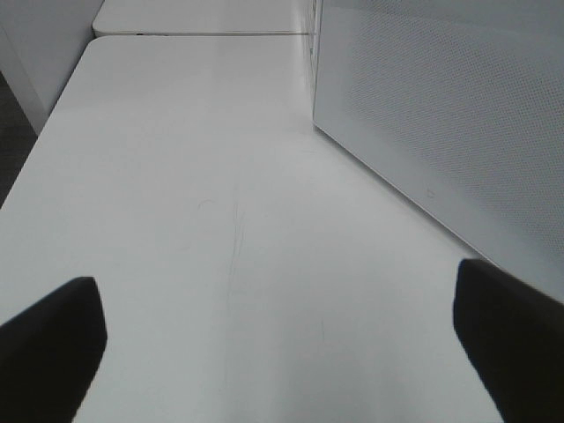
Prompt: Depth comparison between the spot at pixel column 386, row 329 and the spot at pixel column 527, row 393: which is farther?
Response: The spot at pixel column 386, row 329.

Prompt: Give the depth of the spot at pixel column 265, row 157 relative to the camera. No need to be exact.
Response: About 52 cm.

Prompt: Does the spot at pixel column 154, row 397 appear closer to the camera than the spot at pixel column 333, row 195 in this picture? (Y/N)
Response: Y.

Prompt: In the actual world, the spot at pixel column 527, row 393 is how far from the spot at pixel column 417, row 353? No need to be exact.
Response: About 29 cm.

Prompt: If you measured straight from the spot at pixel column 333, row 195 to the spot at pixel column 154, row 397 with a ruler, what would you get? No need to be exact.
Response: About 26 cm.

Prompt: Does the spot at pixel column 273, row 264 or the spot at pixel column 417, row 353 sit farther from the camera?
Response: The spot at pixel column 273, row 264.

